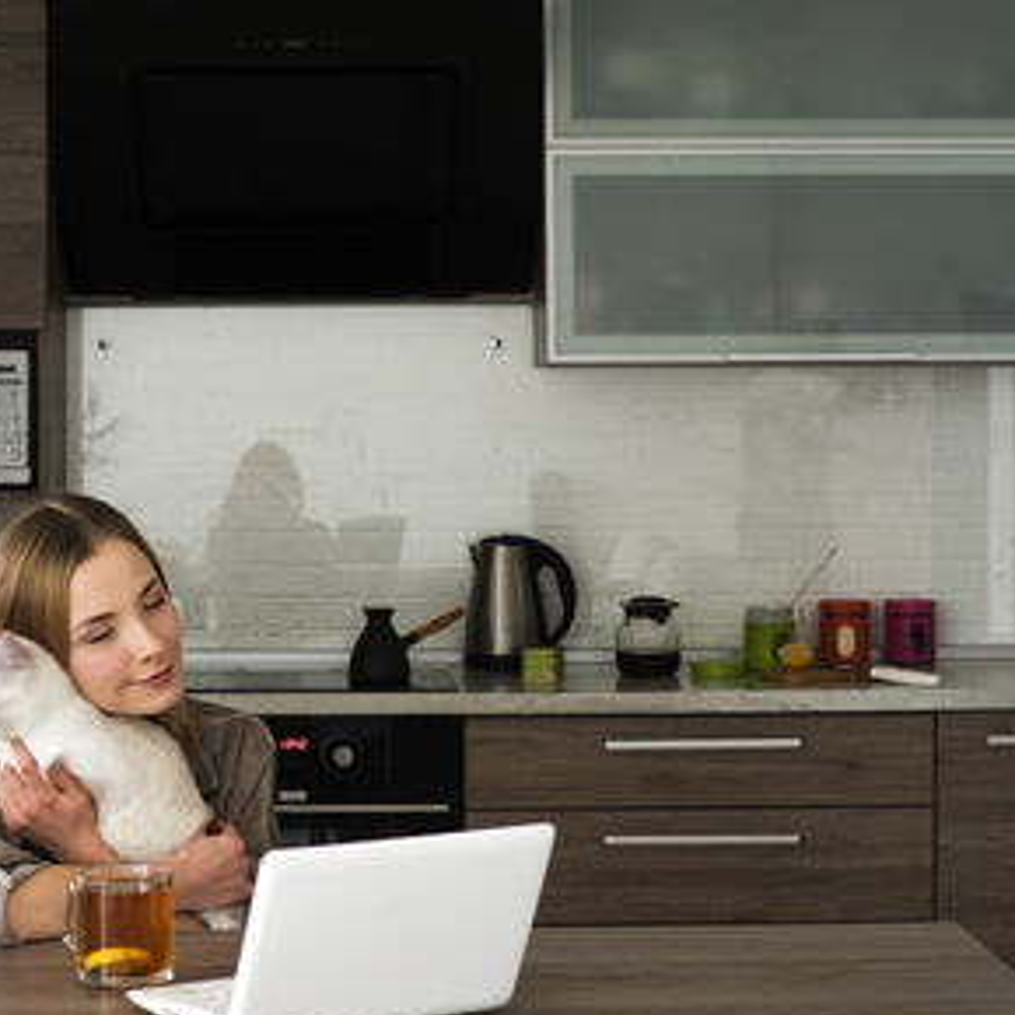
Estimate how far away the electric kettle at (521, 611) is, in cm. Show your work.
Edges: (513, 533), (513, 672)
Physical size ~ 27.3 cm
Size in pixels = 672 - 533 = 139 px
Focal length ~ 2120 px
Depth = focal length * physical size / size in pixels = 2120 * 27.3 / 139 = 416.4 cm
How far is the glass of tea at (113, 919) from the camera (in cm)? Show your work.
Edges: (120, 865), (120, 988)
Physical size ~ 10.5 cm
Size in pixels = 988 - 865 = 123 px
Depth = focal length * physical size / size in pixels = 2120 * 10.5 / 123 = 181.0 cm
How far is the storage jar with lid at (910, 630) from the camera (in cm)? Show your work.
Edges: (911, 597), (911, 669)
Physical size ~ 14.2 cm
Size in pixels = 669 - 597 = 72 px
Depth = focal length * physical size / size in pixels = 2120 * 14.2 / 72 = 418.1 cm
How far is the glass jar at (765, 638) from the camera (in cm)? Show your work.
Edges: (767, 604), (767, 673)
Physical size ~ 13.7 cm
Size in pixels = 673 - 604 = 69 px
Depth = focal length * physical size / size in pixels = 2120 * 13.7 / 69 = 420.9 cm
